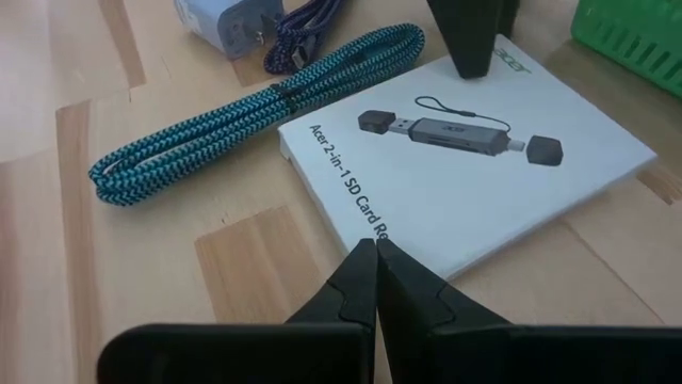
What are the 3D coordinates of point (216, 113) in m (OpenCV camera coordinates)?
(-0.049, -0.031, 0.136)

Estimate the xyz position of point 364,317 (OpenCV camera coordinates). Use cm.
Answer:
(0.4, 2.2, 6.2)

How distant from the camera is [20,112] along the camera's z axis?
0.15m

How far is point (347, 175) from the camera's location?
12.0 centimetres

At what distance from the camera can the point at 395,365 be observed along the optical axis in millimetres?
81

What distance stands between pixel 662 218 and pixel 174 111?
200 mm

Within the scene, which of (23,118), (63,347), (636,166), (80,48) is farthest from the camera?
(80,48)

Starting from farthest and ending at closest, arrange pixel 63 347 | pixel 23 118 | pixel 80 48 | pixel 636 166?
pixel 80 48 → pixel 23 118 → pixel 636 166 → pixel 63 347

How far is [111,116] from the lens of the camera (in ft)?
0.49

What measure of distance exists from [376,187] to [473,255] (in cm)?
3.7

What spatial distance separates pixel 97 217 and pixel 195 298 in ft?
0.16

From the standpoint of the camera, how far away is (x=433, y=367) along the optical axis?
0.06 meters

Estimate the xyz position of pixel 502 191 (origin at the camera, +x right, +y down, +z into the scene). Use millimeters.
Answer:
(53, -1, 115)

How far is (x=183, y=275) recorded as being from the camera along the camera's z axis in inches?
4.38

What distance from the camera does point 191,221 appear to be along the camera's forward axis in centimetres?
12.3

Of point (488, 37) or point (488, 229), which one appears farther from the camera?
point (488, 37)

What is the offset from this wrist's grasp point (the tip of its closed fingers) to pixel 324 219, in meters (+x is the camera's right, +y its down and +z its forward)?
(-0.017, -0.010, 0.009)

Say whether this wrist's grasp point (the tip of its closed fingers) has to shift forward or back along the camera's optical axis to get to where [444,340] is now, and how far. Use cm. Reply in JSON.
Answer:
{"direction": "back", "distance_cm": 5.6}

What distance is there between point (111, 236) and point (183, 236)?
24 millimetres

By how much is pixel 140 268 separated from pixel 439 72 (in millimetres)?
135

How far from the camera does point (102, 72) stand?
0.16 m

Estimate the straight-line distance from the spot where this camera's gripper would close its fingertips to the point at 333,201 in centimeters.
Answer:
2.2

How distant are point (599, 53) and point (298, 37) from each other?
156 mm

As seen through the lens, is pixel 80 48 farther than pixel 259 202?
Yes

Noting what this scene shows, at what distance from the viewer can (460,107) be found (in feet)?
0.44

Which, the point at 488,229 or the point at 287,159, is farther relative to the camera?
the point at 287,159

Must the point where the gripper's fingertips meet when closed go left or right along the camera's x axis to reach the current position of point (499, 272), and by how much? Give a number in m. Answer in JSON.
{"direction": "right", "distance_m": 0.041}
